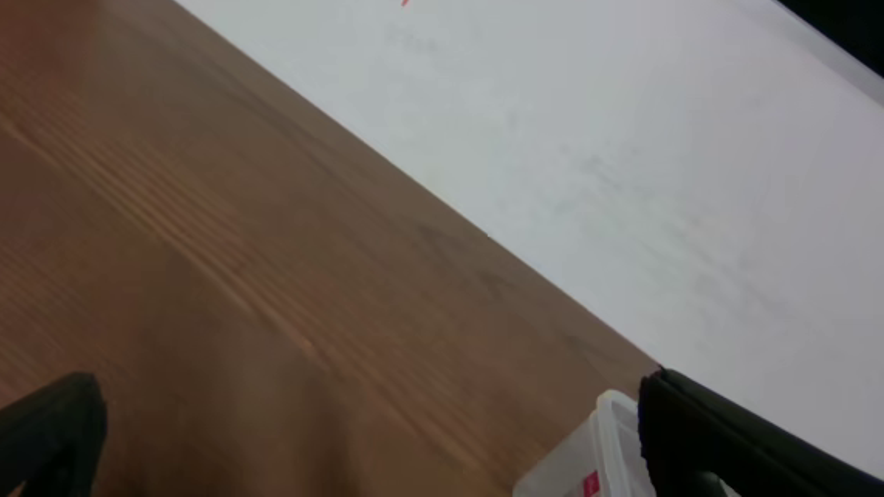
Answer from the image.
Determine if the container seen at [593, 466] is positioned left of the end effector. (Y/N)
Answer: N
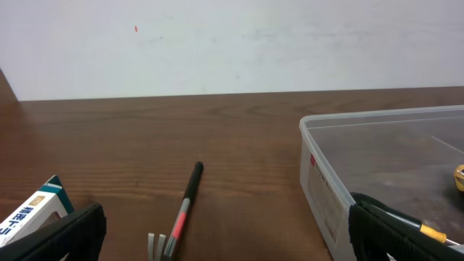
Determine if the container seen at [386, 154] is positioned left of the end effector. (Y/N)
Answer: N
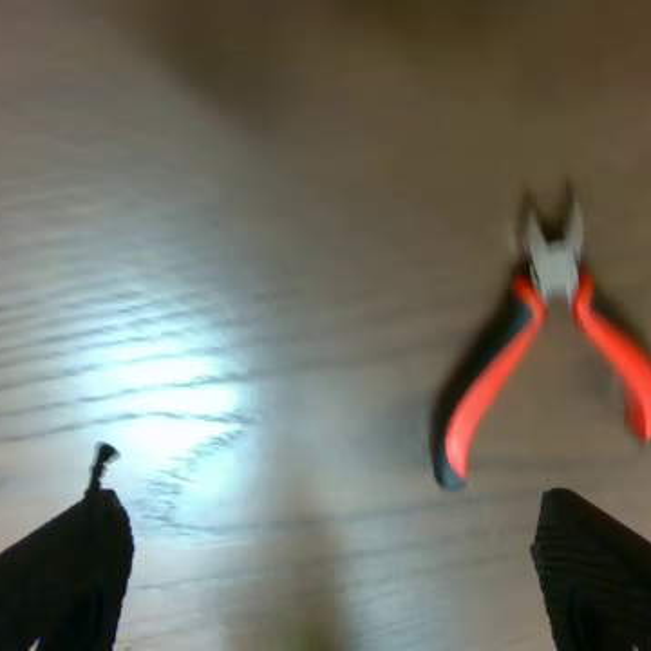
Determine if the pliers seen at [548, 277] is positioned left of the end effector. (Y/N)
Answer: N
